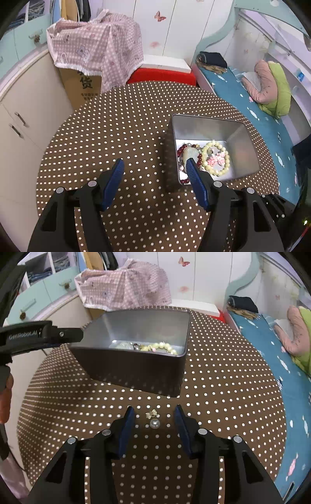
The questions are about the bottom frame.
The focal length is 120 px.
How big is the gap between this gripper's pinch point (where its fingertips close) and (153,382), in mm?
35

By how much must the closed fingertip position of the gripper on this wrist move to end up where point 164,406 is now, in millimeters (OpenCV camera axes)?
(13, -5, 12)

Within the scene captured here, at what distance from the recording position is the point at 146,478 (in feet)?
0.312

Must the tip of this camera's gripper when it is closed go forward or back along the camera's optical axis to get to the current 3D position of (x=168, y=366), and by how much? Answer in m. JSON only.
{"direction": "back", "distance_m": 0.027}

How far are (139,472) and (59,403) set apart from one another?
166 mm

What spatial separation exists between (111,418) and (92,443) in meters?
0.077

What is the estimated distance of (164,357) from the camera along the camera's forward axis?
9.4cm

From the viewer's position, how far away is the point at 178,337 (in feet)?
0.590

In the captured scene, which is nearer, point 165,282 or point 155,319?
point 155,319

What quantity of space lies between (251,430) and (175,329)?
7.04 inches

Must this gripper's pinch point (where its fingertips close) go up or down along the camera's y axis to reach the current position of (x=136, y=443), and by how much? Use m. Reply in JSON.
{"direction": "down", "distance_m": 0.032}

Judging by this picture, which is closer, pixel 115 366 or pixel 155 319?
pixel 115 366

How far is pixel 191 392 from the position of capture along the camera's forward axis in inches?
5.82

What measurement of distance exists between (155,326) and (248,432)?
0.662 ft

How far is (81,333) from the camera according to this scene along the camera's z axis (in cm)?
12.5

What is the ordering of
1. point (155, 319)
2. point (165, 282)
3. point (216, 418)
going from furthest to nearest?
point (165, 282)
point (155, 319)
point (216, 418)

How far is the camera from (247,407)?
0.405ft

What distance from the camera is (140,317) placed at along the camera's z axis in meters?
0.167

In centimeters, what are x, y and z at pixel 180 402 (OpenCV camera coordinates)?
(3.3, 2.7, 14.1)

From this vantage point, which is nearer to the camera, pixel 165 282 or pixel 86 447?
pixel 86 447

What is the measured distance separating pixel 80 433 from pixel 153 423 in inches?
3.94

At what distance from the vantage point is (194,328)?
0.231 m

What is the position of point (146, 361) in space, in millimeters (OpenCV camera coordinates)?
(-7, -17, 106)

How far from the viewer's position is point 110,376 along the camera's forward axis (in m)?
0.150

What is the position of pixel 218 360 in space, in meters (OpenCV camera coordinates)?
(0.107, -0.034, 0.176)

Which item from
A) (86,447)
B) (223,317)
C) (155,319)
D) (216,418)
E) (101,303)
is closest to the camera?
(86,447)

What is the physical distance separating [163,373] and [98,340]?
0.135 meters
